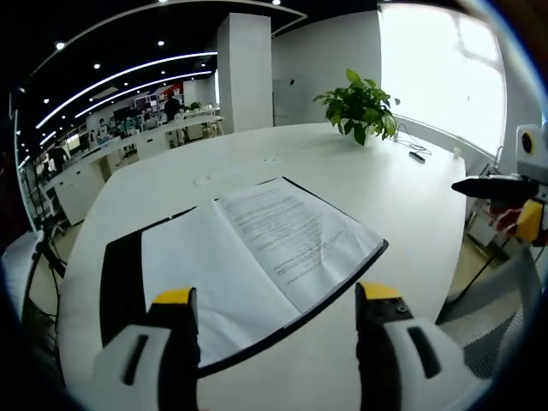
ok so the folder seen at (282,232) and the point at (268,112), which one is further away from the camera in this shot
point at (268,112)
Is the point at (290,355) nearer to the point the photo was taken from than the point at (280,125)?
Yes
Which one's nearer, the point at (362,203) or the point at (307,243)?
point at (307,243)
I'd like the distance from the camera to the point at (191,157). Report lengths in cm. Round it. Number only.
69
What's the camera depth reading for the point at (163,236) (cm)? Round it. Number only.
30
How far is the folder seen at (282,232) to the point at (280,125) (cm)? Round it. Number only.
371
